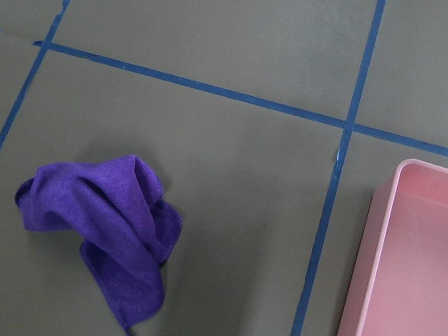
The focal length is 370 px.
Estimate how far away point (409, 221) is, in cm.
40.5
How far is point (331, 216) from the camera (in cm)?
41.3
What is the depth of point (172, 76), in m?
0.464
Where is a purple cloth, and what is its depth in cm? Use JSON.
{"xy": [108, 200], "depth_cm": 35.3}
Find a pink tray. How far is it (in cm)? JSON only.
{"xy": [431, 274], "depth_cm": 39.1}
